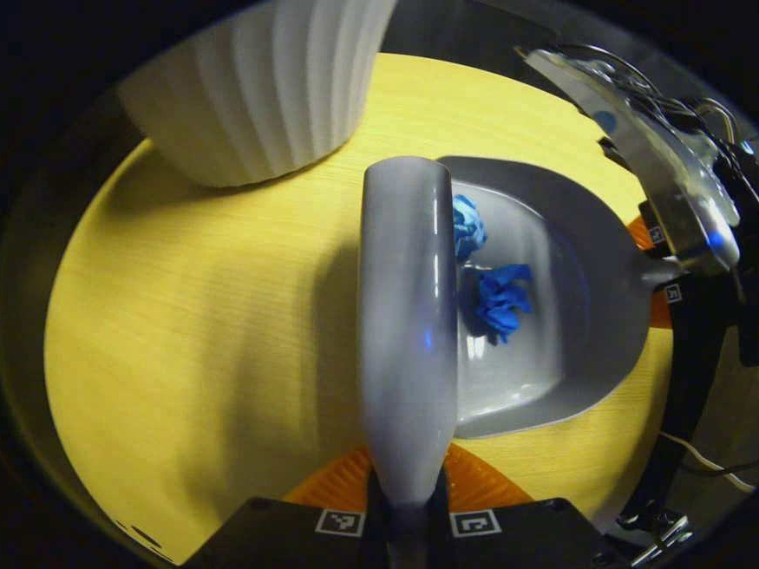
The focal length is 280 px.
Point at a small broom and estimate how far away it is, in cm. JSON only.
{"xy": [408, 312], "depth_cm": 8.8}
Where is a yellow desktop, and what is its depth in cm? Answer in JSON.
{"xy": [201, 348], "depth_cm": 15.7}
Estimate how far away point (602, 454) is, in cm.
18.4
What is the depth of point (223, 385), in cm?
15.4
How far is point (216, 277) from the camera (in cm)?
16.9
